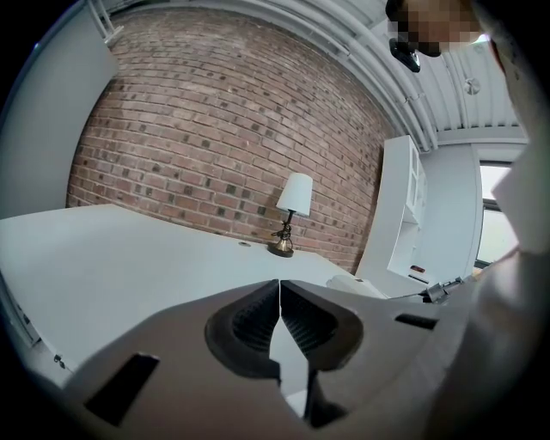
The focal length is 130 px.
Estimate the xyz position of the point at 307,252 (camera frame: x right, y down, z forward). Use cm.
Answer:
(18.5, 20.6, 77.0)

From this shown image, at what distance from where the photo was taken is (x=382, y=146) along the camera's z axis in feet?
3.34

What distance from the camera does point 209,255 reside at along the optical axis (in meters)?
0.37

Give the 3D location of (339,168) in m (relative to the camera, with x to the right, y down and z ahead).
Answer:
(0.438, -0.355, 0.820)

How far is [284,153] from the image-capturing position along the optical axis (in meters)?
0.66

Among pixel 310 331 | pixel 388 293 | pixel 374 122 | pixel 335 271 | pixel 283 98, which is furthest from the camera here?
pixel 374 122

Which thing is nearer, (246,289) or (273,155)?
(246,289)

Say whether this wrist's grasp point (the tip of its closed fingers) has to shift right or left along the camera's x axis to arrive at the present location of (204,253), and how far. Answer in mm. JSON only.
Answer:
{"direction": "left", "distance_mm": 238}

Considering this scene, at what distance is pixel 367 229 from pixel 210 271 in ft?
4.11

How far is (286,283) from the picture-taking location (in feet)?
0.32

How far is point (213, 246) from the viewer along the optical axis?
1.460 feet

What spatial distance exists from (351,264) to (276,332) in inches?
43.96

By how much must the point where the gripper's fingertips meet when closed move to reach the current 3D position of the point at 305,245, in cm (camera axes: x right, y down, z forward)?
(17.2, 11.5, 69.0)

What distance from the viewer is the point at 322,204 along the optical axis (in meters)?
0.80

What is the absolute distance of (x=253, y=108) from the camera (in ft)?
1.83

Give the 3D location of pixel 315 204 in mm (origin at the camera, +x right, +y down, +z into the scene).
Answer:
(241, -86, 785)

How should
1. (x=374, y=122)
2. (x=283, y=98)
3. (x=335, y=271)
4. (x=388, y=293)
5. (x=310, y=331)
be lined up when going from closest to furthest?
(x=310, y=331) → (x=335, y=271) → (x=283, y=98) → (x=388, y=293) → (x=374, y=122)

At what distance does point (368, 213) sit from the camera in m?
1.02

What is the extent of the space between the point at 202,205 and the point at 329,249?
33.55 inches

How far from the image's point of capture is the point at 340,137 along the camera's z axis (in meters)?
0.79

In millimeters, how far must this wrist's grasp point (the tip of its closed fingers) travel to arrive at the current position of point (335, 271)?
532

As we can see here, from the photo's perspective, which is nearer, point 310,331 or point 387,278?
point 310,331

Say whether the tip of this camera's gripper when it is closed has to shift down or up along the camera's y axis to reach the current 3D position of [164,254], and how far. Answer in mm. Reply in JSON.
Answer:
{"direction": "down", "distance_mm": 42}

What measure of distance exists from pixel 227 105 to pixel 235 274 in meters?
0.76

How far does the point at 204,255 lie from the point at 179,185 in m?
0.38

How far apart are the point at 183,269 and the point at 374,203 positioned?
1.40 m
